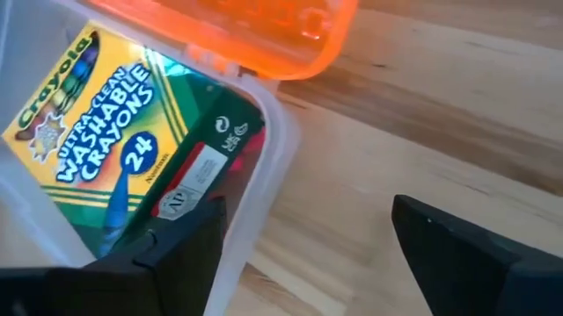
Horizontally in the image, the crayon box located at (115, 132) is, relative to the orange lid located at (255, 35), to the left.
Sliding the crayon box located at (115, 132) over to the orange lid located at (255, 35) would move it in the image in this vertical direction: up.
